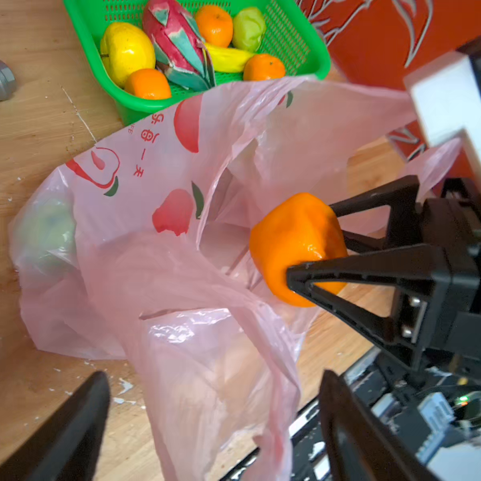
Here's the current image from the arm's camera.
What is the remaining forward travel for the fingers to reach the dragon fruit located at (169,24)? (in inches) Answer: roughly 16.2in
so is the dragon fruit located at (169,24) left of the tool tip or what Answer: yep
